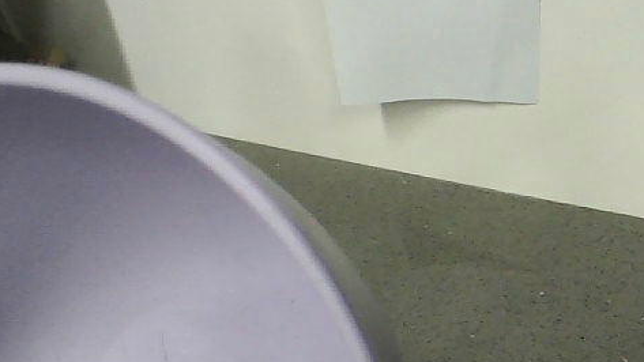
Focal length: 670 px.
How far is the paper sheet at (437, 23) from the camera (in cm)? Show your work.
Physical span ~ 20.4 cm
Edge pixels: (327, 23), (539, 23)
Span in the image = 539 - 327 = 212 px
Depth = focal length * physical span / span in the image = 670 * 20.4 / 212 = 64.5 cm
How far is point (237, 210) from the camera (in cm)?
13.2
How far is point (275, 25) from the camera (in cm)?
78.0
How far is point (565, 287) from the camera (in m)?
0.627
